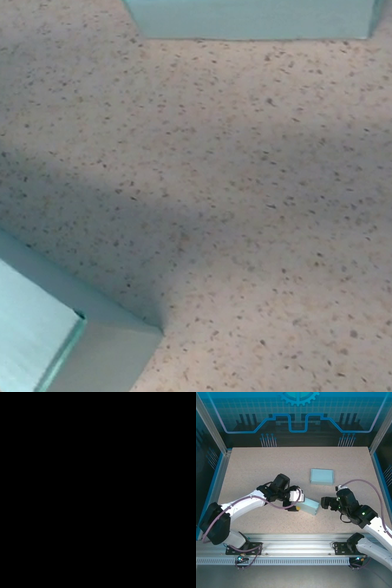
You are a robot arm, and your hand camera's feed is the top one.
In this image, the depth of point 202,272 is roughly 26.8 centimetres.
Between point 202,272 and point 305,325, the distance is 6.3 centimetres.
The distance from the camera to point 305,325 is 24.7 centimetres.
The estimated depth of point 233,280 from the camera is 26.2 centimetres.
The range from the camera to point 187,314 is 26.2 centimetres.
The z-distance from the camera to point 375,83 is 28.0 centimetres.
